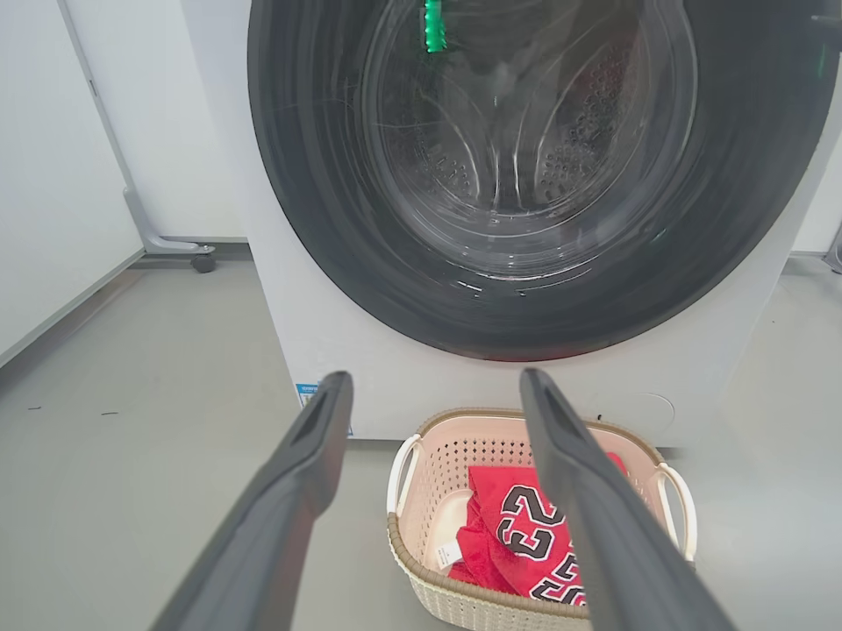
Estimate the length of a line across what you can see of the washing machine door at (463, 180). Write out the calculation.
Physical size ≈ 45.8 cm
Edges: (269, 180), (799, 180)
Size in pixels = 799 − 269 = 530 px
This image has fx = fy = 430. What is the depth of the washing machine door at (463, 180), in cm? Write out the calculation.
Depth = focal length × physical size ÷ size in pixels = 430 × 45.8 ÷ 530 = 37.2 cm
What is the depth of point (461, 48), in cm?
39.1
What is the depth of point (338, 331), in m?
0.54
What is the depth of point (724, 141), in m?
0.35
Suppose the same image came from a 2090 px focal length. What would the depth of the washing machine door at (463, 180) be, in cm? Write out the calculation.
Depth = focal length × physical size ÷ size in pixels = 2090 × 45.8 ÷ 530 = 180.6 cm
